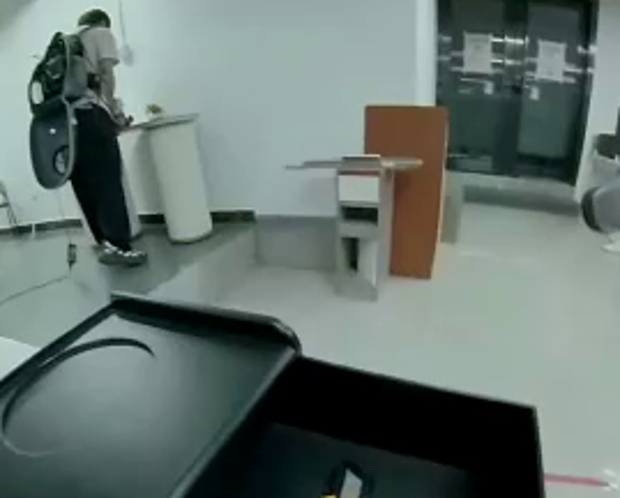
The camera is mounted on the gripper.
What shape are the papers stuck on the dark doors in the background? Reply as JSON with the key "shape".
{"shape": "rectangle"}
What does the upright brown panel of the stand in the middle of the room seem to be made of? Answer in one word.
Wood
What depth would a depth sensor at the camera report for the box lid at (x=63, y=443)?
0.4 ft
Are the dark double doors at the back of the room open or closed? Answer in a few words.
They are closed
